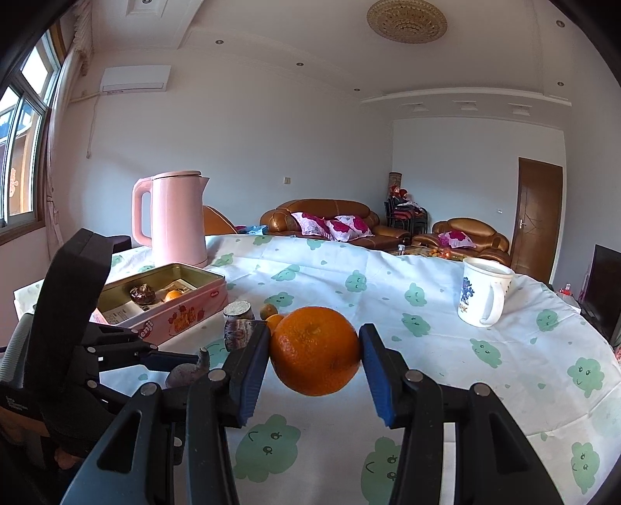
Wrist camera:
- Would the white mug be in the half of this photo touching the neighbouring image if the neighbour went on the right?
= yes
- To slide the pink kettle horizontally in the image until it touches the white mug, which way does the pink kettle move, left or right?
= right
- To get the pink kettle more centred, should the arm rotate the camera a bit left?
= yes
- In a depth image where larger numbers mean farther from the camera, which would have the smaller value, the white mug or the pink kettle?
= the white mug
